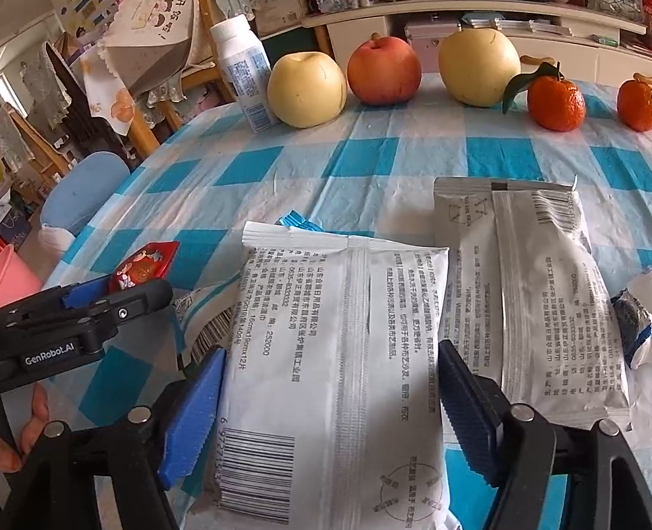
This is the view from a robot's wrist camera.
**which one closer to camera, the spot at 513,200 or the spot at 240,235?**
The spot at 513,200

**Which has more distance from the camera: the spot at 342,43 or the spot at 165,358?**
The spot at 342,43

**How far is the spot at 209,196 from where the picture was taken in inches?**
About 11.0 inches

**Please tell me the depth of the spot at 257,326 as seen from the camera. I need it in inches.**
About 4.4 inches

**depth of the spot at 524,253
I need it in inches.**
About 5.0 inches

